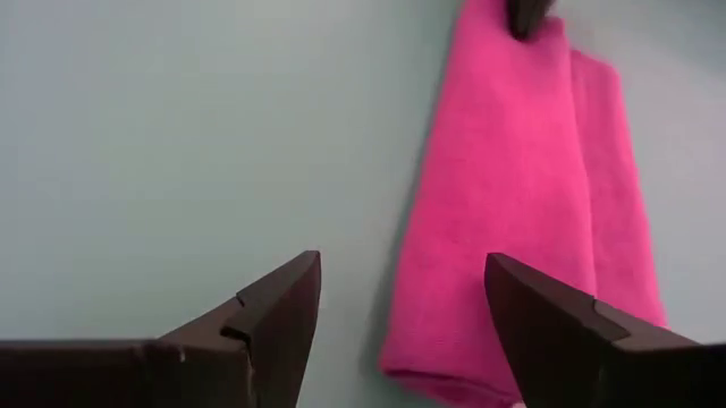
1. Say the depth of pixel column 501, row 338.
From where the picture was taken, pixel column 501, row 338 is about 9.3 centimetres away.
2. Is the gap between the camera and pixel column 117, row 347 smaller than 2 centimetres? Reply YES or NO.
NO
3. Report the depth value at pixel column 260, row 346.
The camera is separated from pixel column 260, row 346 by 6.2 centimetres.
4. Report the depth value at pixel column 553, row 320.
Along the camera's viewing axis, pixel column 553, row 320 is 7.1 centimetres out.
5. farther from camera: pixel column 290, row 343 or pixel column 150, row 355?
Between pixel column 290, row 343 and pixel column 150, row 355, the more distant from the lens is pixel column 290, row 343.
6. Based on this photo, what's the distance between pixel column 570, row 304 and pixel column 150, row 355?
Between pixel column 570, row 304 and pixel column 150, row 355, the distance is 7.0 centimetres.
7. At what distance from the camera does pixel column 570, row 304 appear?
Measured from the camera, pixel column 570, row 304 is 7.1 centimetres away.
